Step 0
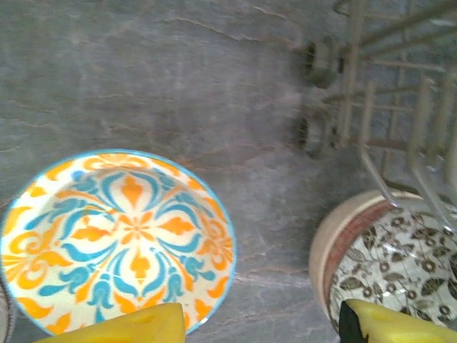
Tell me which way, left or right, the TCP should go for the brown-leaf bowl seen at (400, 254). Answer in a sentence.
Horizontally, the brown-leaf bowl seen at (400, 254) is offset from the gripper to the right.

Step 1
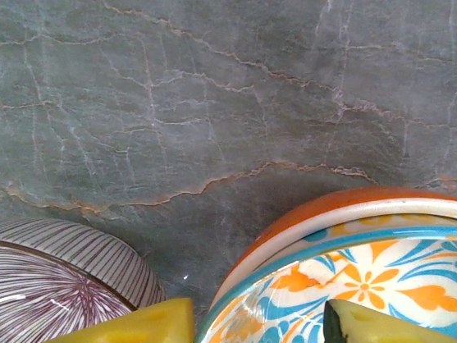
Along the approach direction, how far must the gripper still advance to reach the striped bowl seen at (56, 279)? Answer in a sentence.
The forward offset of the striped bowl seen at (56, 279) from the gripper's fingertips along the gripper's axis is 5.1 cm.

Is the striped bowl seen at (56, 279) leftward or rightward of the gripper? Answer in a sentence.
For alignment with the striped bowl seen at (56, 279), the direction of travel is left.

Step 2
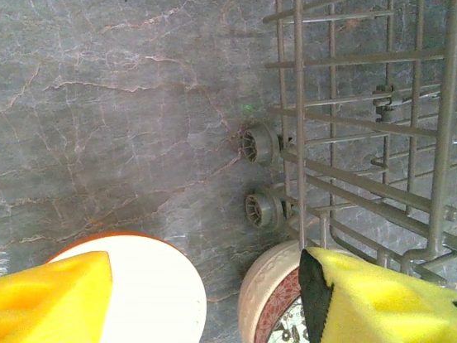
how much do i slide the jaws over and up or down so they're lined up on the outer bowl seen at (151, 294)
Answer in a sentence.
Lining the jaws up with the outer bowl seen at (151, 294) requires a translation of 3.3 cm left and 9.9 cm down.

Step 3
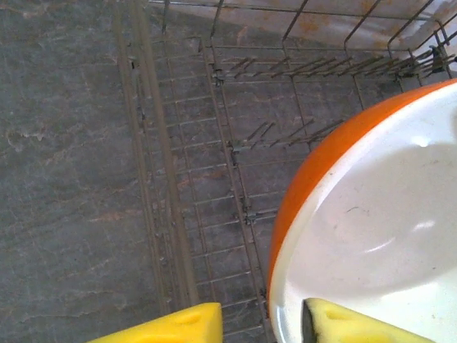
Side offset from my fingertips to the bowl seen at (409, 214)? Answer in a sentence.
Compared with the fingertips, the bowl seen at (409, 214) sits off to the side by 6.5 cm right.

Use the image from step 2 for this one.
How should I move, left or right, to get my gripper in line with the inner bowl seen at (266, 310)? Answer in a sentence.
The inner bowl seen at (266, 310) lies to the gripper's right.

